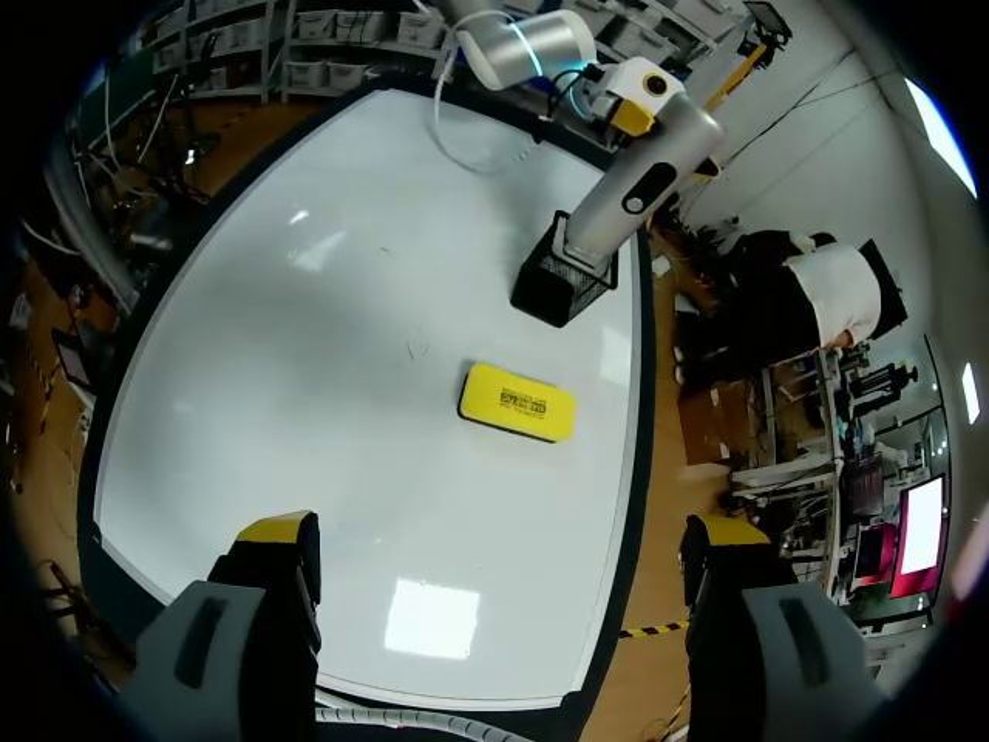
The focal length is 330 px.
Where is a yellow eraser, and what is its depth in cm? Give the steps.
Pixel: (502, 401)
Opposite edges: (463, 387), (573, 423)
Apparent span = sqrt((573 - 463)^2 + (423 - 387)^2) = 116 px
Physical span: about 11.2 cm
Distance from the camera = focal length * physical span / apparent span = 330 * 11.2 / 116 = 31.9 cm
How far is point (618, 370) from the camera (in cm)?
39.0
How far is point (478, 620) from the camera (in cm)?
24.0
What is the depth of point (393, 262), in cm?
32.7
